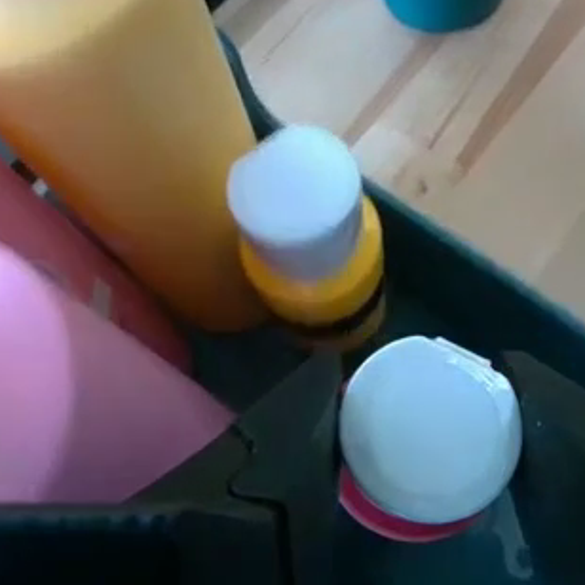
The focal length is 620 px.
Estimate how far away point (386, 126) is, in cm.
24.8
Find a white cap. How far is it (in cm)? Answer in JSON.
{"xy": [428, 420], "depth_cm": 8.6}
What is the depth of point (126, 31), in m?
0.096
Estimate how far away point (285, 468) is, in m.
0.066
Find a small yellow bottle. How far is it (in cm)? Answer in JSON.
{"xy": [306, 213], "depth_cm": 11.7}
